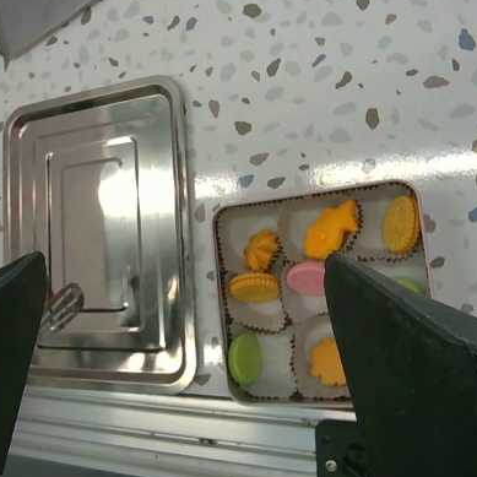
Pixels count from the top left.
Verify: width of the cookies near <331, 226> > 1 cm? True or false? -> True
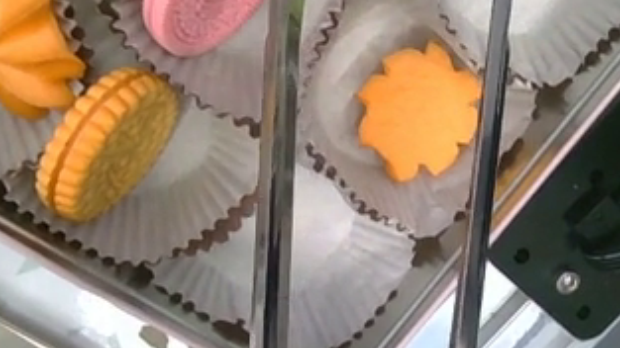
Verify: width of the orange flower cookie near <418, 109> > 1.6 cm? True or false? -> True
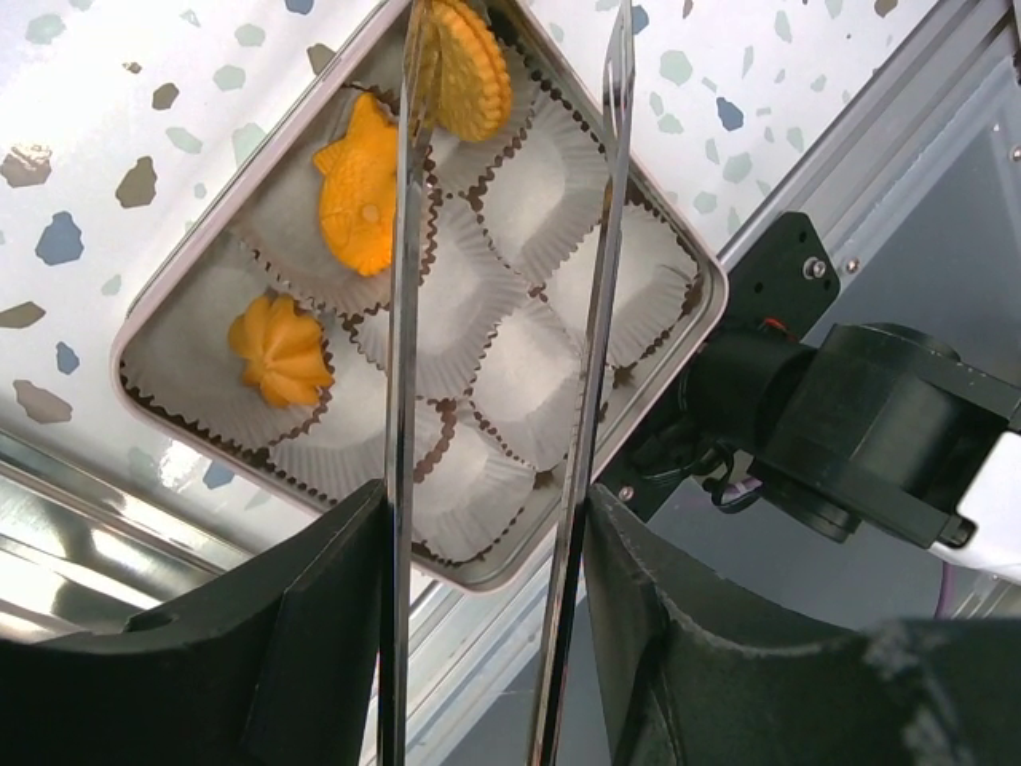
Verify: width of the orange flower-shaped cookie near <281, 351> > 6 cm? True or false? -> False
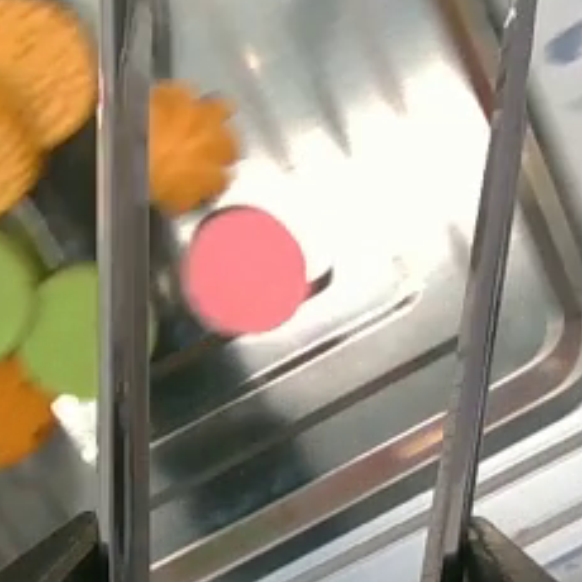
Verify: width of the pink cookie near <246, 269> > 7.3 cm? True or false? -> False
